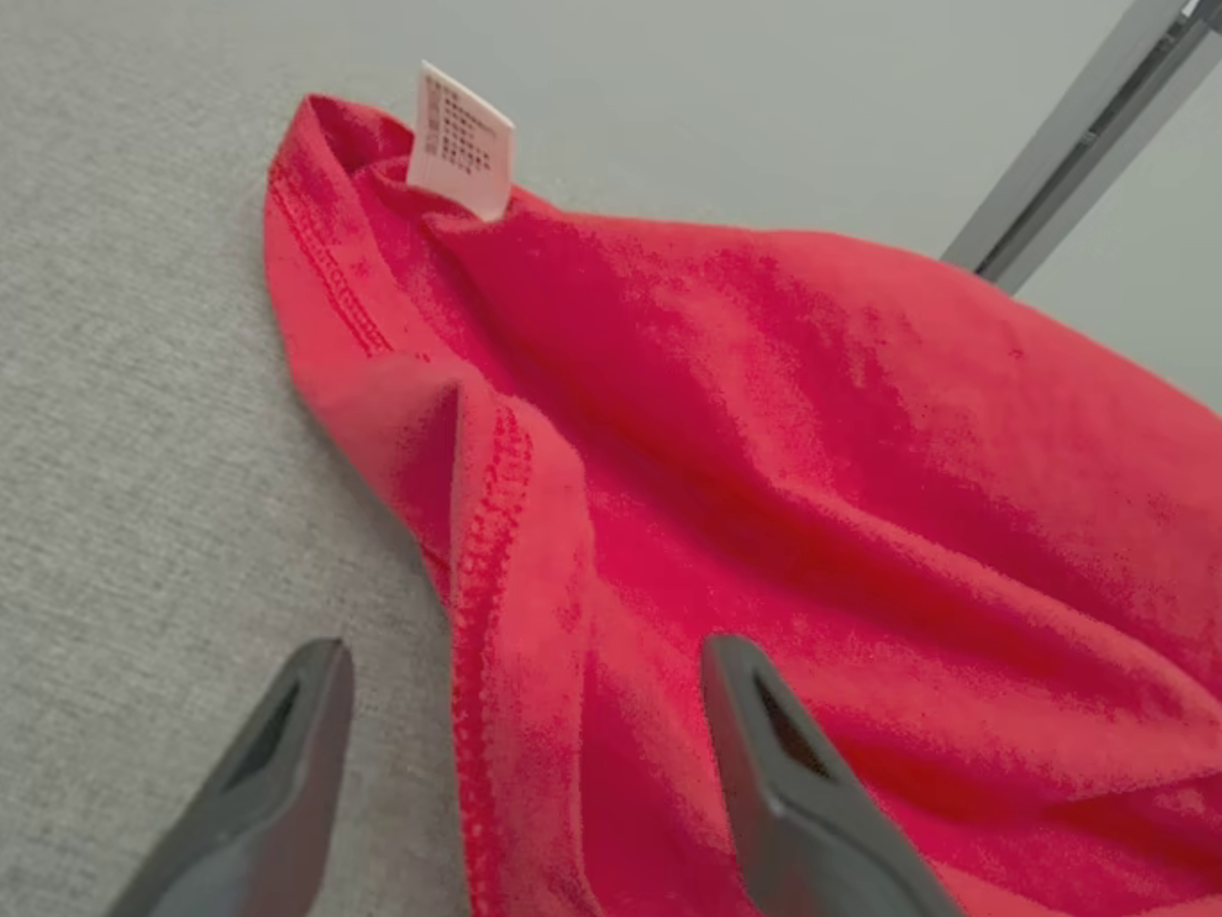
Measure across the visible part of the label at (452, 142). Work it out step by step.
Physical size ≈ 2.2 cm
Endpoints: (415, 137), (512, 150)
Size in pixels = sqrt((512 - 415)^2 + (150 - 137)^2) = 98 px
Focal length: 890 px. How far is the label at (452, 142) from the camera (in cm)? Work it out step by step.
Distance = focal length * physical size / size in pixels = 890 * 2.2 / 98 = 20.0 cm
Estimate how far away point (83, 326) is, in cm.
18.0
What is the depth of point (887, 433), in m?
0.169
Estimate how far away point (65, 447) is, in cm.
15.9
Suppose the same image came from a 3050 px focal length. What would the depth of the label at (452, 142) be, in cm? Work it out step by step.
Distance = focal length * physical size / size in pixels = 3050 * 2.2 / 98 = 68.5 cm
